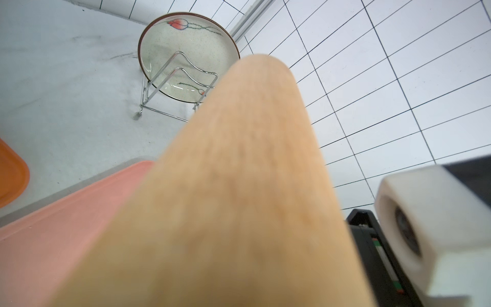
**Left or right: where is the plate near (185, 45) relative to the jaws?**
left

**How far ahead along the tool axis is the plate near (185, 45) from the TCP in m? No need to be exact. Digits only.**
0.29

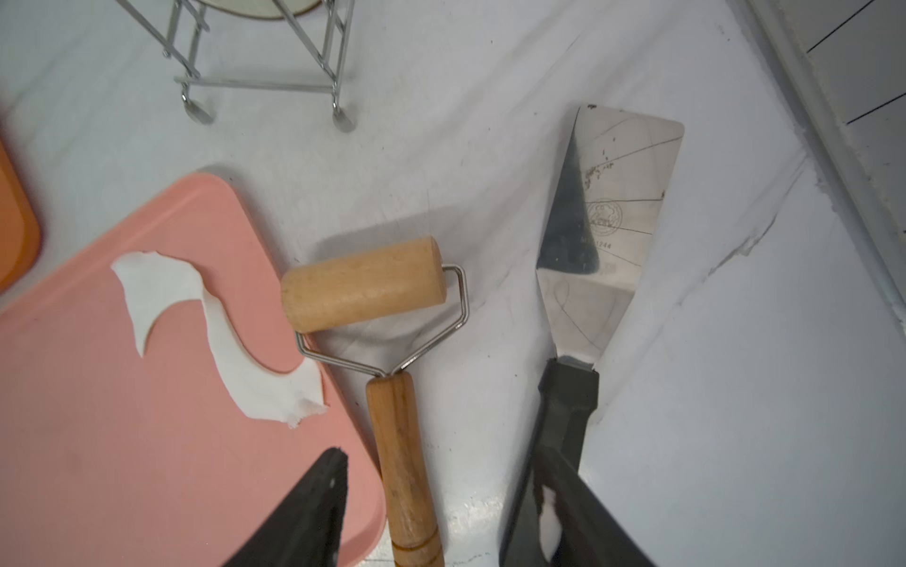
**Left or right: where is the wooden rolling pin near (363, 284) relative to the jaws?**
left

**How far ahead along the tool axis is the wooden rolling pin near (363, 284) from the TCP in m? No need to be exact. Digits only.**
0.09

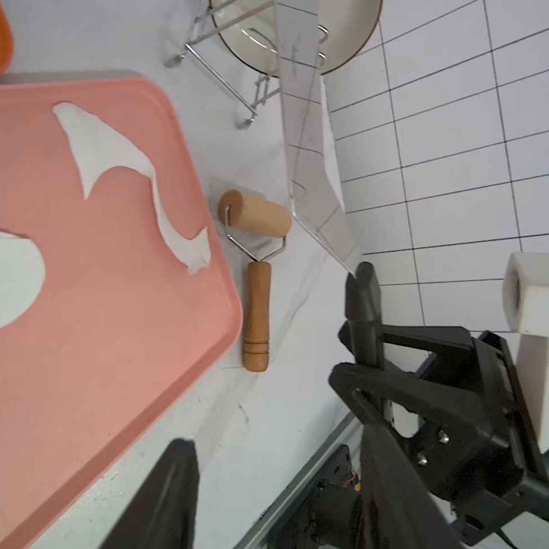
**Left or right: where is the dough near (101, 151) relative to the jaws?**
left

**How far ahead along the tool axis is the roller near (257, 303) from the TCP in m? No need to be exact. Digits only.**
0.31

